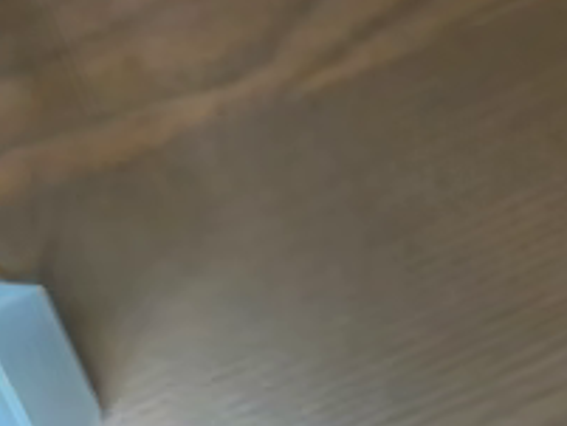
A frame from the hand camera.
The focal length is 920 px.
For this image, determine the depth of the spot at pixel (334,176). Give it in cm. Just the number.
35.9
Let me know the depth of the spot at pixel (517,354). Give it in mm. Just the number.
356
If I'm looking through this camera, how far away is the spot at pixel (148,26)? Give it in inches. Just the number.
14.2
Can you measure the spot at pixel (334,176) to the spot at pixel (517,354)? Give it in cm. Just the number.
10.1
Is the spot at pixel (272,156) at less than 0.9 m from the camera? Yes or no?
Yes.
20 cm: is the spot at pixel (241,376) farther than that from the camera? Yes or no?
Yes.
